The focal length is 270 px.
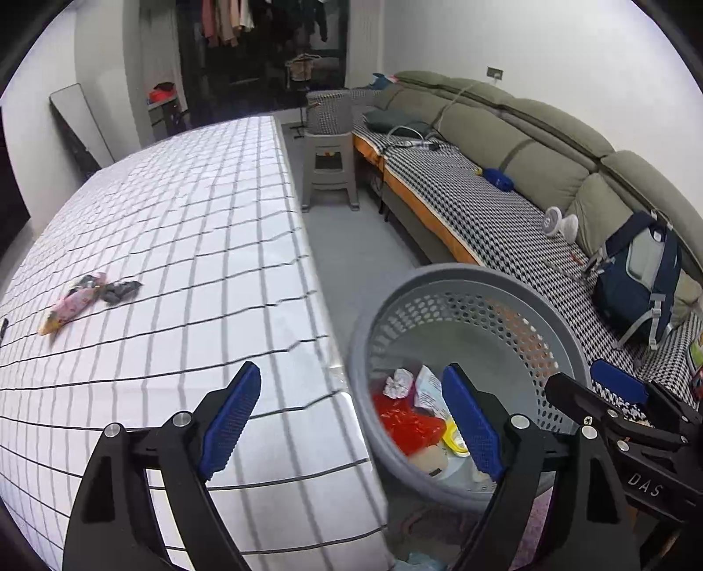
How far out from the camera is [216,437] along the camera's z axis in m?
0.07

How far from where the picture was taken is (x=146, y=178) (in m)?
0.46

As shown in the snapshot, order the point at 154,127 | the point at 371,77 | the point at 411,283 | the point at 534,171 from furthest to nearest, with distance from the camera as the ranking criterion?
the point at 371,77, the point at 154,127, the point at 534,171, the point at 411,283

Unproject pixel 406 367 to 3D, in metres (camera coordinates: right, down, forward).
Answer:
(0.086, 0.115, 0.407)

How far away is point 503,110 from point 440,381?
1.68 metres

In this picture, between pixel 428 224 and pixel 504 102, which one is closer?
pixel 428 224

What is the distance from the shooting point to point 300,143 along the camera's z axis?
8.278 ft

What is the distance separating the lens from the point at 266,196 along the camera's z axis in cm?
34.7

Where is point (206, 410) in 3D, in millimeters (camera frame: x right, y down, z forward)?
(-49, 39, 75)

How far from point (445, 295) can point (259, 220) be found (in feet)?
0.81

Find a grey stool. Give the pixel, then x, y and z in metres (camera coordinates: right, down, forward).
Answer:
(330, 171), at (-0.132, -0.741, 1.516)

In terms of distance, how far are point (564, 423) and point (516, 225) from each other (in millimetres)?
848

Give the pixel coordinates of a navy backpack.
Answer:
(637, 281)

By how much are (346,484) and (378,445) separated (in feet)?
0.15

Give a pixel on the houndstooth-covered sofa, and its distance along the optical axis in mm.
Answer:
(483,211), 874 mm

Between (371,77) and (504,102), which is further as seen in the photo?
(371,77)

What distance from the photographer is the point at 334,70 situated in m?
2.65

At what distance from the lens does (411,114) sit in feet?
5.79

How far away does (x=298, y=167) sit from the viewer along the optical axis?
2.07 meters

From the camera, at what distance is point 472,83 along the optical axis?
1.33m
